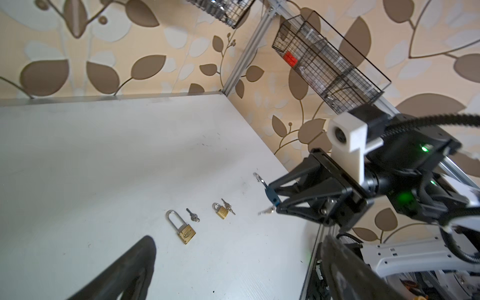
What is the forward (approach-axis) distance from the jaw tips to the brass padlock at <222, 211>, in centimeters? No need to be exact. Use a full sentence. The approach depth from the fingertips to the brass padlock at <222, 211> is about 27 centimeters.
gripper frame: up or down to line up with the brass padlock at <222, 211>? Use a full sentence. For pointing at the brass padlock at <222, 211>, the required vertical shift in the tool frame is down.
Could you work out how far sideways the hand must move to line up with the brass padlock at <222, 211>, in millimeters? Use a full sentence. The side offset from the fingertips to the brass padlock at <222, 211> works out to 41 millimeters left.
